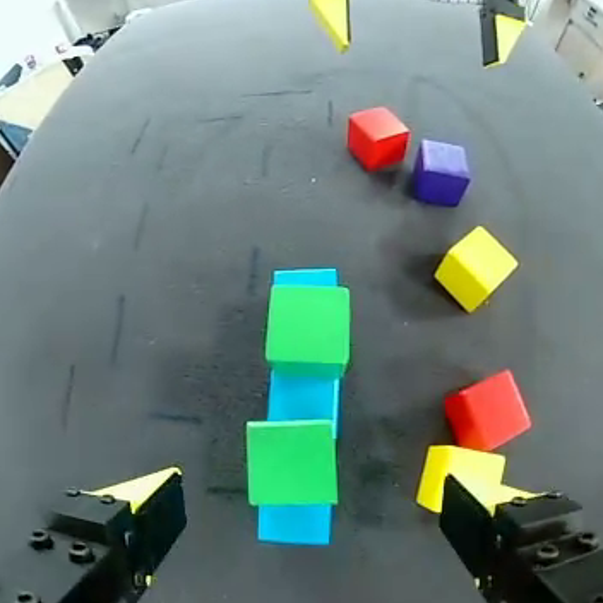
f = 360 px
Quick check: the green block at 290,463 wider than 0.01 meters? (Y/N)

Y.

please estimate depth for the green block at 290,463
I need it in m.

0.119

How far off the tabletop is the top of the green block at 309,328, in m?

0.060

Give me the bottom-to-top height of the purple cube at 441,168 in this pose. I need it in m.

0.031

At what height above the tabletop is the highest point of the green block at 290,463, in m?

0.059

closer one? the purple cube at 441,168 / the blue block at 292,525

blue block

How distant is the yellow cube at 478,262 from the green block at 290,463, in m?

0.135

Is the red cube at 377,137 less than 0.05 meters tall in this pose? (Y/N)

Y.

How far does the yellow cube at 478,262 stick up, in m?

0.031

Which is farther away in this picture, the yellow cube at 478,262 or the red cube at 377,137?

red cube

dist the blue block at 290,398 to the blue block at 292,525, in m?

0.055

